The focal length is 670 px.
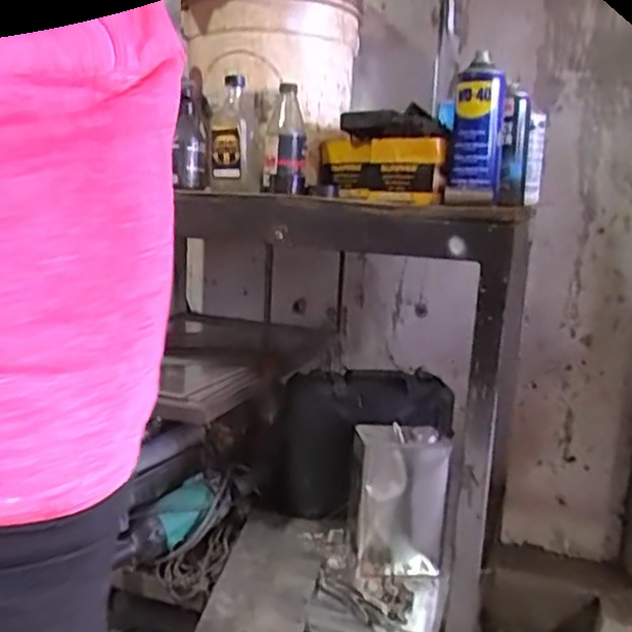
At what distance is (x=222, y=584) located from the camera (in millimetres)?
1076

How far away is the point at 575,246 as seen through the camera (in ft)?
5.758

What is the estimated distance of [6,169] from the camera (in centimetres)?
16.0

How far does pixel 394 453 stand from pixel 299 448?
22.7 centimetres

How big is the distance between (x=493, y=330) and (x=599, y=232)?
3.340ft

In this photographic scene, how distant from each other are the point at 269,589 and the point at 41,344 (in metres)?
1.014

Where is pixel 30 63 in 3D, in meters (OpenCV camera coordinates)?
(-0.069, -0.061, 0.162)

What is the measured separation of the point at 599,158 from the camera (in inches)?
65.14

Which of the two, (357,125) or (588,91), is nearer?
(357,125)

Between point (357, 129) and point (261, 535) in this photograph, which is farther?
point (261, 535)

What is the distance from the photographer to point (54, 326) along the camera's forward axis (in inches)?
6.48

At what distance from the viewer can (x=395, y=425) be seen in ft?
3.963

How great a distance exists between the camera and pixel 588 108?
1.671m

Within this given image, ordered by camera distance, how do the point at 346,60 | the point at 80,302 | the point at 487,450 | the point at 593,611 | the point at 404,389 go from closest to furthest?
the point at 80,302
the point at 487,450
the point at 346,60
the point at 404,389
the point at 593,611

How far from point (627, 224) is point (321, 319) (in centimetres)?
84.3

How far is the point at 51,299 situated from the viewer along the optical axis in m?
0.164

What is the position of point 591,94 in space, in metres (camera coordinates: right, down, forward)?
(0.685, -0.550, 1.675)

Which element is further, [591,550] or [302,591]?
[591,550]

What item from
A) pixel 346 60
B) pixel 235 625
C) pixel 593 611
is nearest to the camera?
pixel 235 625

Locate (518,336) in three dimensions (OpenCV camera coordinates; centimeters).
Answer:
(50.4, 5.2, 167.2)

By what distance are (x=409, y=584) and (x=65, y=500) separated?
1076 millimetres

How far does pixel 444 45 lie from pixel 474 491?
890 mm

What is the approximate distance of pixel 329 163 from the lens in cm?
109.6
